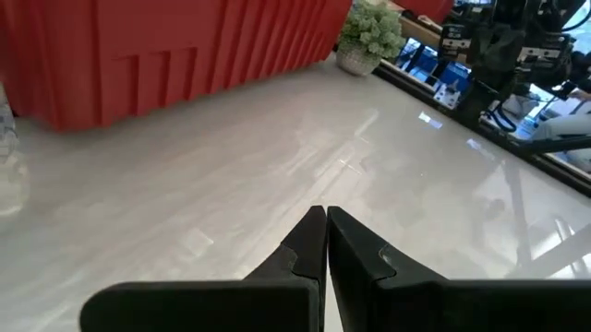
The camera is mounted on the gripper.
Which one is more distant from the lens: the surface at x=364, y=188 or the surface at x=83, y=247? -> the surface at x=364, y=188
Would you say the surface at x=125, y=279 lies more than 4.2 in from where the camera is? -> yep
Measured from the camera, is the surface at x=167, y=236 farther than the surface at x=198, y=53? -> nope
